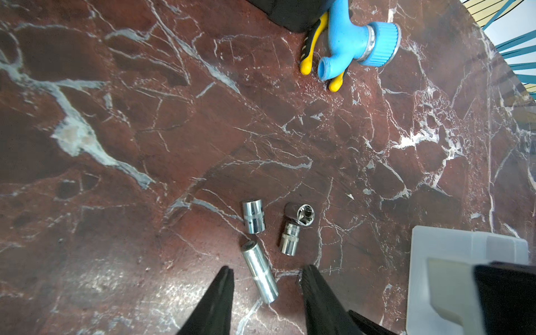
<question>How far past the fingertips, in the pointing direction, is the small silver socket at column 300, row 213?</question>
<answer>67 millimetres</answer>
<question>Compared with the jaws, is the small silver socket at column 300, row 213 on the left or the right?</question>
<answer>right</answer>
